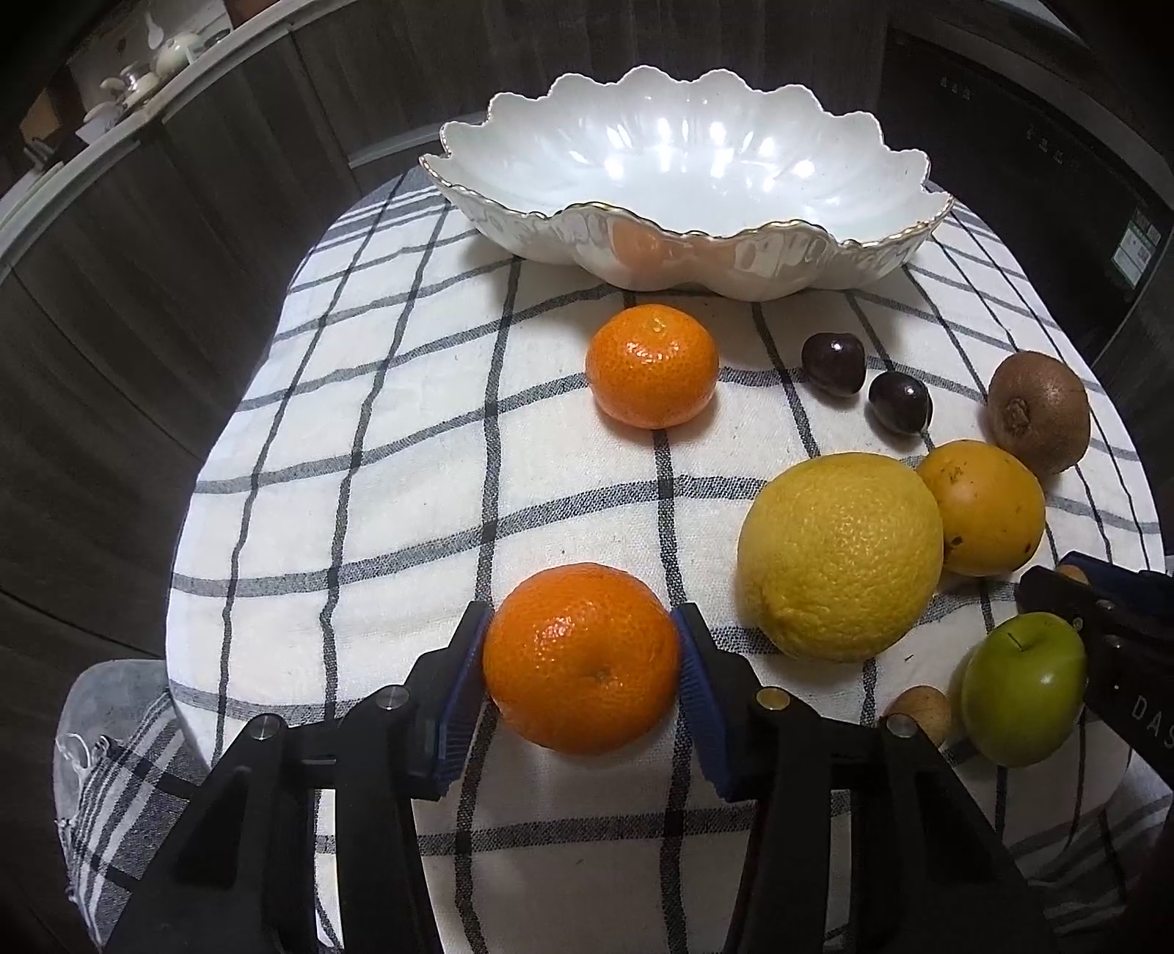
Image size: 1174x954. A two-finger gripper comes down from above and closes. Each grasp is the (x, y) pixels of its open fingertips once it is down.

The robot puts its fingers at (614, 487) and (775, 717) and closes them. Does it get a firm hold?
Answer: No

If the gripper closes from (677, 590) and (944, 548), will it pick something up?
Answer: Yes

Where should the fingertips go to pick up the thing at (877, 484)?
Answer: [[747, 467], [900, 677]]

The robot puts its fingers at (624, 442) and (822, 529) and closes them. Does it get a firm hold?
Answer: No

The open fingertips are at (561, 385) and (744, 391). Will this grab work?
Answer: Yes

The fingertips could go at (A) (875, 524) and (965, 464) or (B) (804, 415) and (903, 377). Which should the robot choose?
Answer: B

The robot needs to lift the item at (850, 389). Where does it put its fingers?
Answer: [[779, 341], [942, 453]]

